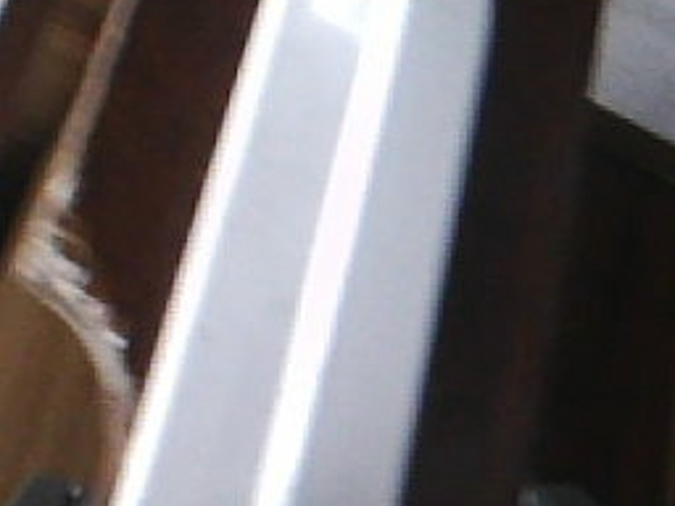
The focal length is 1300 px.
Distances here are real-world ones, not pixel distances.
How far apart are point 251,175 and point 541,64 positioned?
5.9 centimetres

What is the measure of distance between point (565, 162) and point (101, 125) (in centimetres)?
7.2

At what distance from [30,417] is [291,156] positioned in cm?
12.7

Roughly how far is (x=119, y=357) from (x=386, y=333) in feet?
0.130

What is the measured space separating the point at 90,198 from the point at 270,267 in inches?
1.00

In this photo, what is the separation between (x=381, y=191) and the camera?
0.491 feet

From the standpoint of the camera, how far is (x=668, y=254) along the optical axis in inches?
14.11

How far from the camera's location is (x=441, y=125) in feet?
0.512

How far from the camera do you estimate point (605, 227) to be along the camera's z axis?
350 mm

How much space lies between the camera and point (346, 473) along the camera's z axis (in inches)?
5.50

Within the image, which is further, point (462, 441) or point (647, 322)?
point (647, 322)

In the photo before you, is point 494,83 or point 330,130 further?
point 494,83

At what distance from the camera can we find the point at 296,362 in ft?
0.470

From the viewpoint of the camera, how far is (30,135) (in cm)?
29.1

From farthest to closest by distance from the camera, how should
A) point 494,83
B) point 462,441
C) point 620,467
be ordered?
point 620,467 → point 494,83 → point 462,441

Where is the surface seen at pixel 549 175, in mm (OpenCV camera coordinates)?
(32, -12, 199)

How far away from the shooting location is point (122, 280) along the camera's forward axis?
0.169m

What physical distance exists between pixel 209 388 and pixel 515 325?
0.156 feet

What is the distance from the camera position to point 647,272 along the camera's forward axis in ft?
1.157

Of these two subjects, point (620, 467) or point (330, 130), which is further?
point (620, 467)

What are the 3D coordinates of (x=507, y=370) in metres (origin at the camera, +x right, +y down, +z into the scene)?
(0.023, 0.016, 0.179)

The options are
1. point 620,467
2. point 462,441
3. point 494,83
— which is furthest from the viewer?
point 620,467

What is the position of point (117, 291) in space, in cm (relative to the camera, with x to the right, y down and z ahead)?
(-2.9, 0.5, 16.8)
